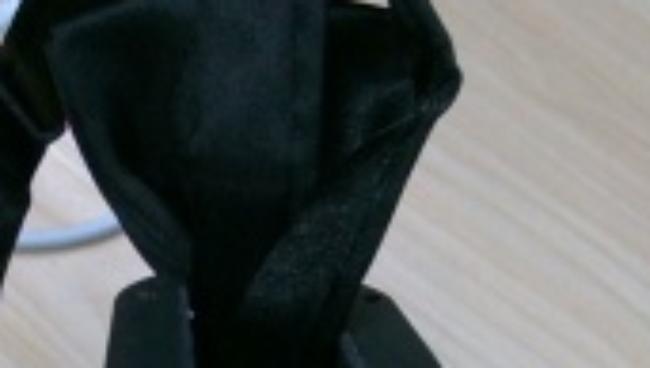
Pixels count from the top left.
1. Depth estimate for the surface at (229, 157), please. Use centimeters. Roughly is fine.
about 9 centimeters
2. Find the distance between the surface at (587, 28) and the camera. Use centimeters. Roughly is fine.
about 35 centimeters
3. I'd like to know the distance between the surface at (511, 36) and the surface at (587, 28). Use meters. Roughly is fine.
about 0.03 meters
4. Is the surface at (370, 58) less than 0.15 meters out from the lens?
yep
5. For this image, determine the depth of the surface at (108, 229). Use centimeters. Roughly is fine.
about 25 centimeters
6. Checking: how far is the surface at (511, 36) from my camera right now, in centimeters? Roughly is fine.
about 34 centimeters
